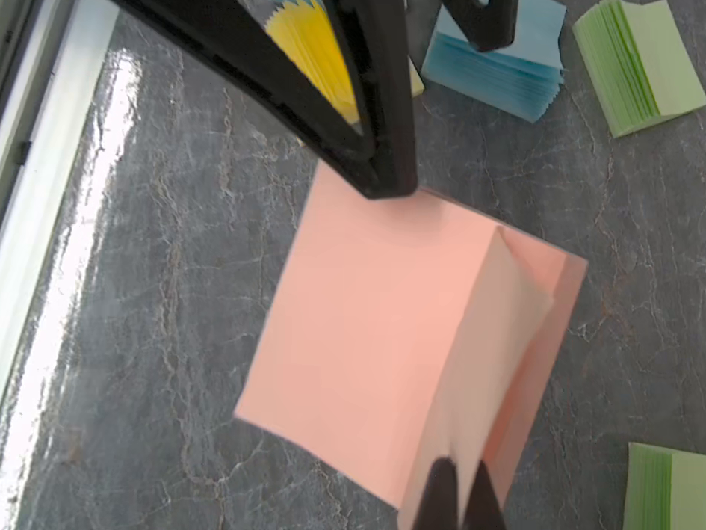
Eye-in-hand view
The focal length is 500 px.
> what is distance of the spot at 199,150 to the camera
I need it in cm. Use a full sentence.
The distance from the camera to the spot at 199,150 is 26.9 centimeters.
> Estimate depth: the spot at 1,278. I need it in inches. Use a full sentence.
From the viewpoint of this photo, the spot at 1,278 is 10.1 inches away.
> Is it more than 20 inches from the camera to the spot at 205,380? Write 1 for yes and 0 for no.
0
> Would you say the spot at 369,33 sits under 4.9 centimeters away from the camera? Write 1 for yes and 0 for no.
0
